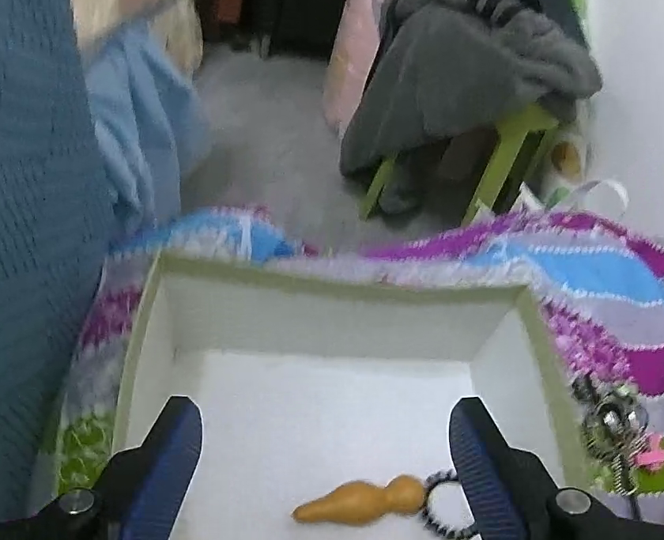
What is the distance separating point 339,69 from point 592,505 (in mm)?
1266

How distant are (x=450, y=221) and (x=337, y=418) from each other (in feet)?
2.964

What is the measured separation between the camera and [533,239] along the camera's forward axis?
0.530 meters

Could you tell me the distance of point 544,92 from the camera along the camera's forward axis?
69.3 centimetres

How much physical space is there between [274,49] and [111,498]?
1.704 metres

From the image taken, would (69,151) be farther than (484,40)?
No

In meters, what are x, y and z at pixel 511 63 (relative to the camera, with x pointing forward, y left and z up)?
(0.686, -0.285, 0.326)

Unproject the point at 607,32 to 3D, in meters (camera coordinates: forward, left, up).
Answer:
(0.844, -0.599, 0.516)

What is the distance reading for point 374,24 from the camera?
1026 mm

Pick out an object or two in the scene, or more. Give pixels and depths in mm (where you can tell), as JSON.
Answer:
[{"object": "black beaded bracelet", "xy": [442, 510]}, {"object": "orange gourd-shaped pendant", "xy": [359, 502], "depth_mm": 283}]

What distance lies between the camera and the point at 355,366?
0.370 metres

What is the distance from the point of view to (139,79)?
17.94 inches

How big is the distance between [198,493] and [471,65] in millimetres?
732

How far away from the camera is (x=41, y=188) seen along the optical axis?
24.4cm

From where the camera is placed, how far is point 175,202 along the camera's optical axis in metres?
0.606

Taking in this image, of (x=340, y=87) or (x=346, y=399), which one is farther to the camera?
(x=340, y=87)

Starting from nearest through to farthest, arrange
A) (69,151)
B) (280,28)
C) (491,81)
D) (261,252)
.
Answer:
(69,151), (261,252), (491,81), (280,28)

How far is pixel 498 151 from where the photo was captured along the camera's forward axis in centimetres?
80.9
